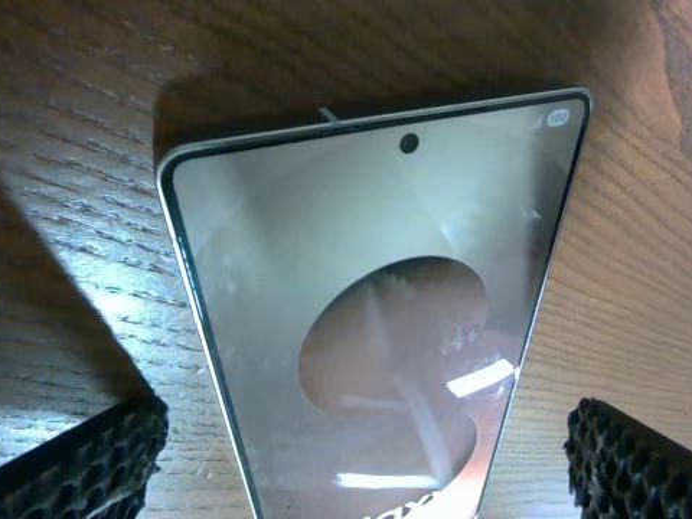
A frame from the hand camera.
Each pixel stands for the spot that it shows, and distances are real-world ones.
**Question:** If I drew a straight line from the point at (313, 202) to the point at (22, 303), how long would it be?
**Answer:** It comes to 1.9 in.

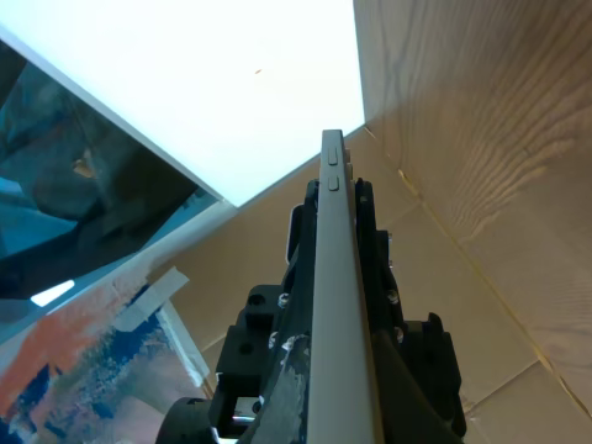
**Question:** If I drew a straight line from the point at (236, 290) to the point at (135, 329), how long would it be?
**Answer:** It comes to 9.1 in.

